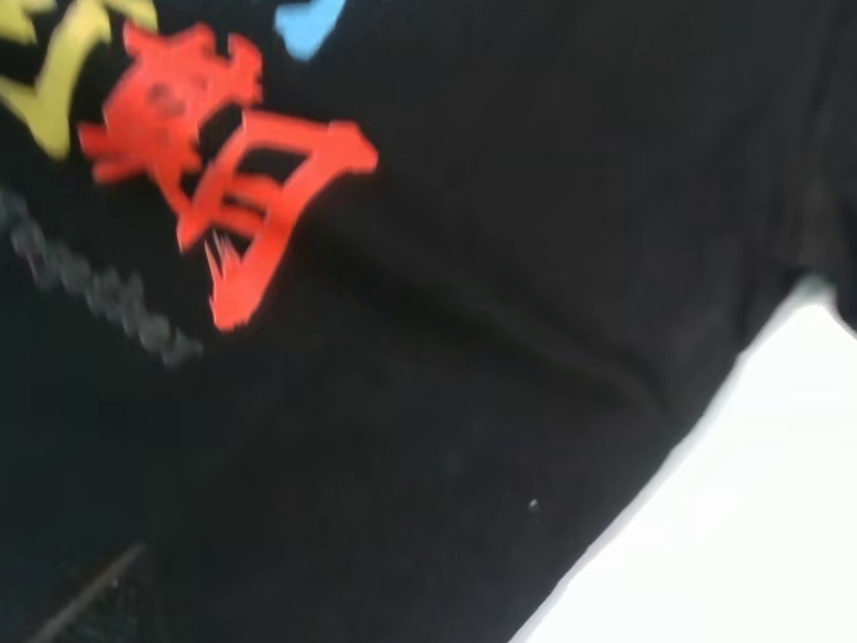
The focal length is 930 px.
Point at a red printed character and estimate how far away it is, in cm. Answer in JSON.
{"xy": [176, 85], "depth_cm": 22.9}
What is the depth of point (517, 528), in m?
0.239
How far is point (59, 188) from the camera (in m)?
0.236
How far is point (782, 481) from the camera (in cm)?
23.6
